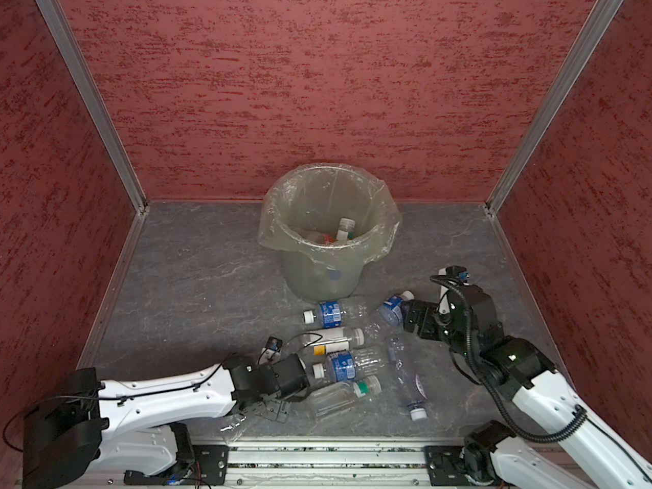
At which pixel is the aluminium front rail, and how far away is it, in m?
(254, 464), 0.777 m
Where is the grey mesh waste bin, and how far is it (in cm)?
(327, 222), 102.1 cm
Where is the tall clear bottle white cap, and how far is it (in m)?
(411, 373), 0.885 m
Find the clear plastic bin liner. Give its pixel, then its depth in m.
(334, 217), 1.010 m
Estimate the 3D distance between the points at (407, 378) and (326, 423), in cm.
22.4
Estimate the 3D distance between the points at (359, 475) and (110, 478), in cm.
50.3
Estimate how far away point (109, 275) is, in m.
1.117
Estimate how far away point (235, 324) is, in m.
0.968
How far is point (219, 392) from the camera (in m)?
0.529
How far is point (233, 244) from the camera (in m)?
1.132
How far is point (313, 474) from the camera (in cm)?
75.3
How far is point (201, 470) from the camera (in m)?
0.750
